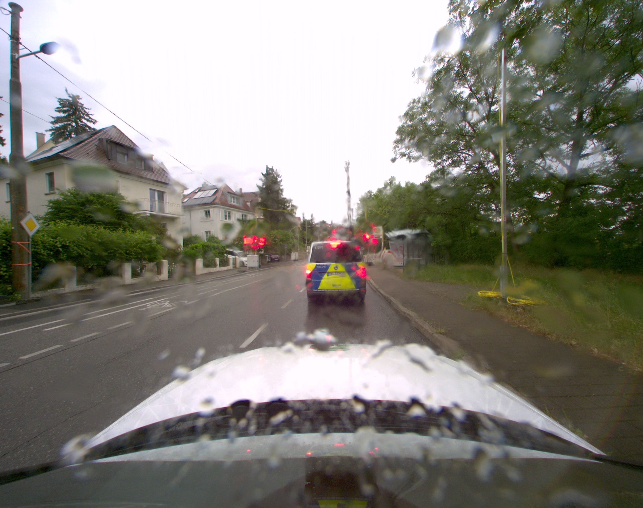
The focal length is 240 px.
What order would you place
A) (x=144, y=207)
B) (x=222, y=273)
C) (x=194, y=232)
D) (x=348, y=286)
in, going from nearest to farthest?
(x=348, y=286)
(x=222, y=273)
(x=144, y=207)
(x=194, y=232)

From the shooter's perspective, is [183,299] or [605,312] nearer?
[605,312]

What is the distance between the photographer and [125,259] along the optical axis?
473 inches

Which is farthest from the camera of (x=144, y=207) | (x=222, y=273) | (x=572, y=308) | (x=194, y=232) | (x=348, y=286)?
(x=194, y=232)

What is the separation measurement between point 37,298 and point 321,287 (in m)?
9.08

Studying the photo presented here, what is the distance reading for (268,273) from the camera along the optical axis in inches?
708

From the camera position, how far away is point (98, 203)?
46.2ft

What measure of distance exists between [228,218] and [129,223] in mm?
22087

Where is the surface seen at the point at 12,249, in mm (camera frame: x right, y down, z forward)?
(-10102, -82, 7760)

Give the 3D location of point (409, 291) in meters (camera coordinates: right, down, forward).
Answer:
(3.01, 1.39, 8.67)

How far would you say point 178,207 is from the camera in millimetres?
24155

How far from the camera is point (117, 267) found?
38.3 feet

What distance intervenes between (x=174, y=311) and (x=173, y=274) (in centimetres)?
1425

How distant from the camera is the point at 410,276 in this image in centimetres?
1254

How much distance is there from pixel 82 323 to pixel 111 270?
25.5ft

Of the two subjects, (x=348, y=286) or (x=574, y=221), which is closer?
(x=348, y=286)

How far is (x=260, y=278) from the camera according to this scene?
14887mm

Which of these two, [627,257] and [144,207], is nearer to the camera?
[627,257]

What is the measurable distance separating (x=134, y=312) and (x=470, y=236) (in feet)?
61.6

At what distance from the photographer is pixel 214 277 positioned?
51.8ft

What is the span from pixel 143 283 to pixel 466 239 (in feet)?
65.8

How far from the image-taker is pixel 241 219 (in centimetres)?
3810

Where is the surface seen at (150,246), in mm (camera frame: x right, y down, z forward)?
(-9629, -328, 13234)
